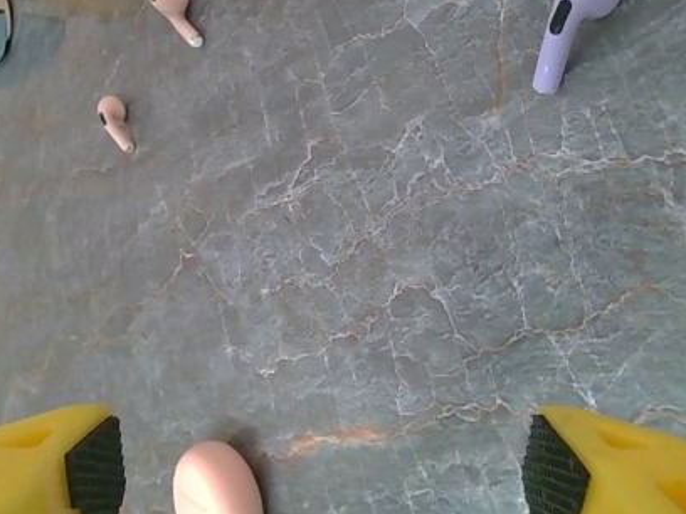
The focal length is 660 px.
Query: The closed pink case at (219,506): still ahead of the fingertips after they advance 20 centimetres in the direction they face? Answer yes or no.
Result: no
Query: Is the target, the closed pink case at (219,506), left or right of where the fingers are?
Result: left
